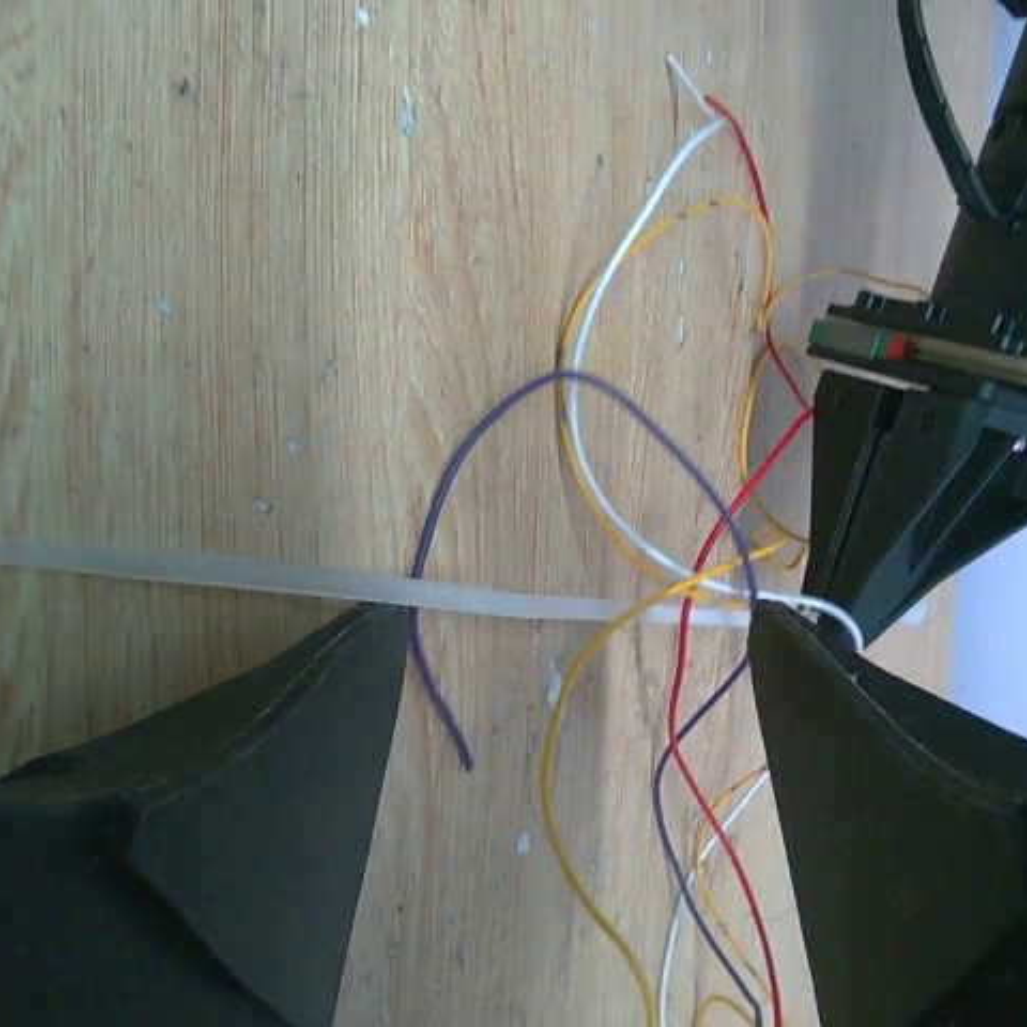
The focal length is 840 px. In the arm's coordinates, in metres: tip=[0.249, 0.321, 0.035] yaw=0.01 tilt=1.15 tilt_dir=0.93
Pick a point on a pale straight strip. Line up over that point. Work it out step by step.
Pale straight strip: pixel (103, 561)
Spot straight below the gripper: (443, 603)
Error right in the image ≈ -0.065 m
Error up in the image ≈ 0.015 m
Image right, in the arm's axes = (cos(yaw), sin(yaw)) = (cos(0.01), sin(0.01)) = (1.000, 0.010)
Image up, in the arm's axes = (-sin(yaw), cos(yaw)) = (-0.010, 1.000)
Move = error right * image right + error up * image up = -0.065 * (1.000, 0.010) + 0.015 * (-0.010, 1.000) = (-0.065, 0.014) m
Goal = tip + move = (0.249, 0.321) + (-0.065, 0.014) = (0.184, 0.335) m
Distance to move = sqrt((-0.065)^2 + 0.014^2) = 0.066 m
Already lined up (within 0.02 m)? 0.066 >= 0.02, so no
